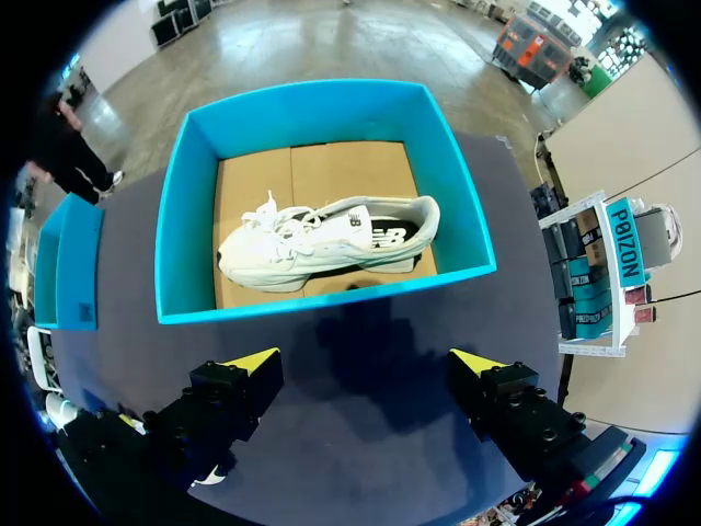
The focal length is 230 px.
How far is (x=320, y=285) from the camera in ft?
1.092

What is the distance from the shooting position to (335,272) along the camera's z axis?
34.1 cm

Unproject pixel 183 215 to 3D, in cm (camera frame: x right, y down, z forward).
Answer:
(-23.9, -7.1, 22.6)

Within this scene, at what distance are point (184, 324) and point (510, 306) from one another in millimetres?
588

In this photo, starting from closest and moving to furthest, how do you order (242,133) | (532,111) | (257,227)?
(257,227) < (242,133) < (532,111)

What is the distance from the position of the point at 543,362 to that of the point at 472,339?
9.18 inches

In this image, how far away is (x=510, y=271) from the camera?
39.1cm

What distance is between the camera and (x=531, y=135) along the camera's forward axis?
166.5 cm

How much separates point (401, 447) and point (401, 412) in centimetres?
7.5

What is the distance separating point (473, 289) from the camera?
0.370 metres

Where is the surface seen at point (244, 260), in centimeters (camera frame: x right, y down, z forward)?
(-14.6, -1.1, 25.1)

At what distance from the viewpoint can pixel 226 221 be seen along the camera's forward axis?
0.320 metres

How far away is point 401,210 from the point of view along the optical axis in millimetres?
290

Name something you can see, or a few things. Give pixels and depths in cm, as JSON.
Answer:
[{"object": "boxed shoe", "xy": [330, 240], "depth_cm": 23.3}]

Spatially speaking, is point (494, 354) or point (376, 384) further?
point (494, 354)

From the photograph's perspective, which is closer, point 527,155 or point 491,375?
point 491,375

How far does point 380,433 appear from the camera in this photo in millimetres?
305

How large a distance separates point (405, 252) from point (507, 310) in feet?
0.861
